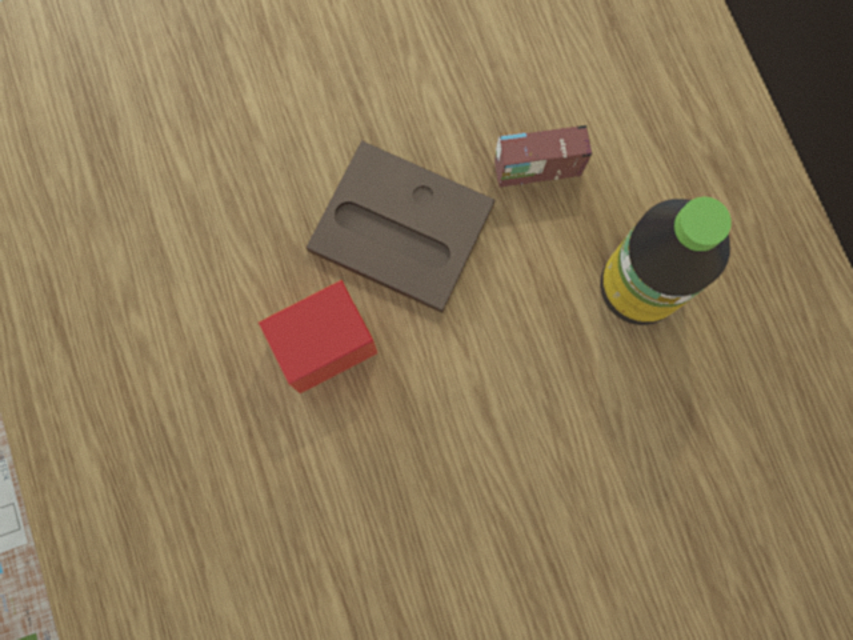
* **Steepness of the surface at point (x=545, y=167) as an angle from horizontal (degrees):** 90
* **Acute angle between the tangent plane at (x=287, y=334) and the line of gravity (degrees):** 90
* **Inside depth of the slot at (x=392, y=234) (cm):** 0.7
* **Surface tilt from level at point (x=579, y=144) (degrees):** 0
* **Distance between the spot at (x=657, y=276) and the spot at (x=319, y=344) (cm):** 23.3
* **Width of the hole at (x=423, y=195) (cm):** 1.6
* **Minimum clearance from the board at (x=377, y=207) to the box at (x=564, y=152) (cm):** 1.4
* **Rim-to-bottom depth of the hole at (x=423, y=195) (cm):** 0.3
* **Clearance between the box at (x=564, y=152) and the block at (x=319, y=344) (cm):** 14.8
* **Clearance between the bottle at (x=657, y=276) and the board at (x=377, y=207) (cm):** 9.8
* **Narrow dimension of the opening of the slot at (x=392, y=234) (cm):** 2.2
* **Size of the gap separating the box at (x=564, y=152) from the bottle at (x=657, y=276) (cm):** 6.8
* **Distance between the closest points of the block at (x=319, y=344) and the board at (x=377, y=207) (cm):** 1.9
